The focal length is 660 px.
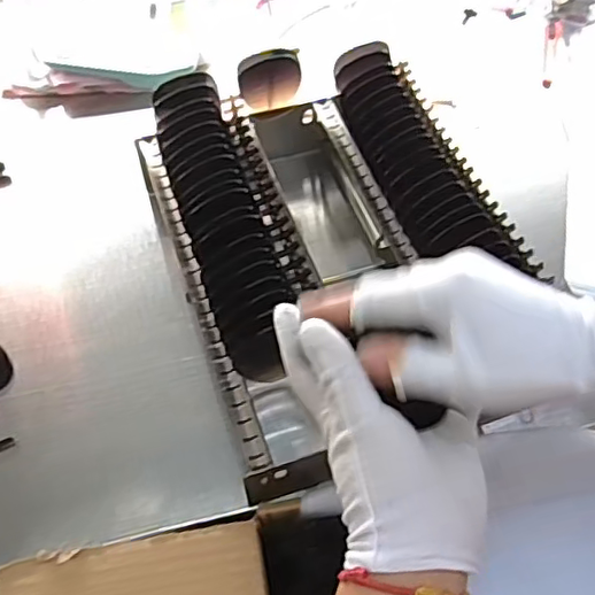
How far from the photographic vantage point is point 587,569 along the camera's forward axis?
432mm

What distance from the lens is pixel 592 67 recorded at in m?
0.860

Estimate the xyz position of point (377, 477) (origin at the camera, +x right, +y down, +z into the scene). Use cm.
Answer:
(3.7, 8.1, 29.2)

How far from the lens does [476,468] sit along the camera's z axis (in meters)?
0.320

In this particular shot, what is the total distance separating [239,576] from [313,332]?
0.560 feet

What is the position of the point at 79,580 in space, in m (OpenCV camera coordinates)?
(-0.119, 0.159, 0.376)

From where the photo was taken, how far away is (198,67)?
26.98 inches

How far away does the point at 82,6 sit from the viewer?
694 mm

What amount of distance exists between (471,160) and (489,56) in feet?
0.494

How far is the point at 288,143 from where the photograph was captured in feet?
2.019

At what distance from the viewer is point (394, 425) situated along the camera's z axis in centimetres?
30.3

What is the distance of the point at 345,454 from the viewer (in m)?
0.306

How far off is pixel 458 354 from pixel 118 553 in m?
0.237

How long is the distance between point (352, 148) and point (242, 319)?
0.660ft

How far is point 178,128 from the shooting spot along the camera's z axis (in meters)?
0.517

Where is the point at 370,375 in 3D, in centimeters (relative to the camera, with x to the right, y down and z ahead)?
(3.6, 3.7, 30.8)
